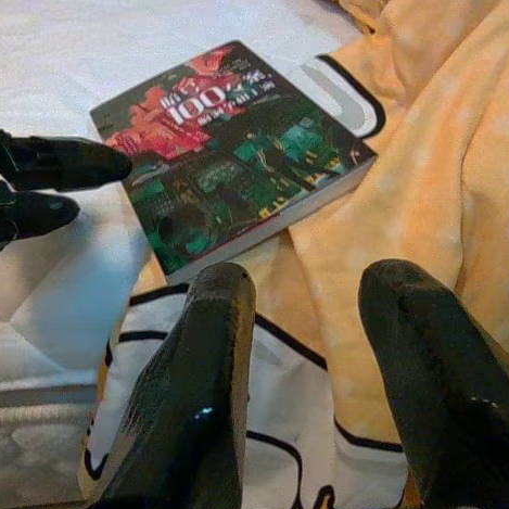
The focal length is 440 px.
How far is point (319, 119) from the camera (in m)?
0.290
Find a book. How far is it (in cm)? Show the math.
Location: (232, 147)
Edges: (129, 199), (317, 103)
Size in the image = √((317 - 129)² + (199 - 103)²) = 211 px
Actual size ≈ 14.3 cm
Depth = focal length × actual size / size in the image = 440 × 14.3 / 211 = 29.8 cm
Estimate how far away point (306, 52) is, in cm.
39.7
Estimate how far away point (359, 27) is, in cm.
40.3
